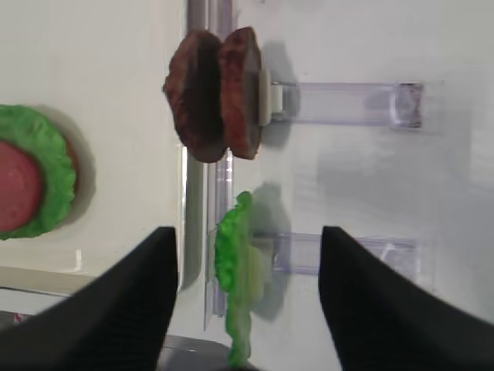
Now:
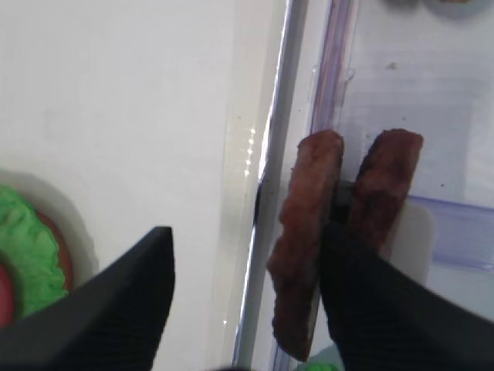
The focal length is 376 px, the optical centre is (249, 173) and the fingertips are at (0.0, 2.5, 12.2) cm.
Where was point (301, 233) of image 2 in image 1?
[176, 68]
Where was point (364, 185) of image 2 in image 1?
[224, 50]
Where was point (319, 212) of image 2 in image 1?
[187, 58]
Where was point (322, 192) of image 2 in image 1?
[188, 50]
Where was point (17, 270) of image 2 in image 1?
[41, 161]
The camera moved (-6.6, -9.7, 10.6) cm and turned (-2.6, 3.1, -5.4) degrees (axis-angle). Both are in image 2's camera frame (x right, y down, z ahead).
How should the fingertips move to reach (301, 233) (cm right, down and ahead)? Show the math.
Match in image 1: (176, 68)
Lens distortion: small
Without the rotation = (176, 68) rotated by (2.6, -3.1, 5.4) degrees = (165, 40)
Shift in y = 40 - 233 = -193 px
Pixels from centre = 40 - 173 = -133 px
Depth = (focal length * move down - pixels from centre * move ahead) / shift = (376 * (-9.7) - (-133) * 10.6) / (-193) = (-3647.2 - (-1409.8)) / (-193) = -2237.4 / (-193) = 11.6 cm
Right of the camera = (x - centre x) * depth / focal length = (301 - 249) * 11.6 / 376 = 1.6 cm
Down from the camera = (y - centre y) * depth / focal length = (233 - 173) * 11.6 / 376 = 1.9 cm
Offset = (right, down, depth) - fingertips = (1.6, 1.9, 11.6) - (0.0, 2.5, 12.2) = (1.6, -0.6, -0.6) cm
Is that point where the fingertips would close? yes
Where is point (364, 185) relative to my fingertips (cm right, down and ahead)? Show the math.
Match in image 1: (224, 50)
Lens distortion: small
Without the rotation = (224, 50) rotated by (2.6, -3.1, 5.4) degrees = (216, 27)
Shift in y = 27 - 185 = -158 px
Pixels from centre = 27 - 173 = -146 px
Depth = (focal length * move down - pixels from centre * move ahead) / shift = (376 * (-9.7) - (-146) * 10.6) / (-158) = (-3647.2 - (-1547.6)) / (-158) = -2099.6 / (-158) = 13.3 cm
Right of the camera = (x - centre x) * depth / focal length = (364 - 249) * 13.3 / 376 = 4.1 cm
Down from the camera = (y - centre y) * depth / focal length = (185 - 173) * 13.3 / 376 = 0.4 cm
Offset = (right, down, depth) - fingertips = (4.1, 0.4, 13.3) - (0.0, 2.5, 12.2) = (4.1, -2.1, 1.1) cm
Is that point where the fingertips would close? no
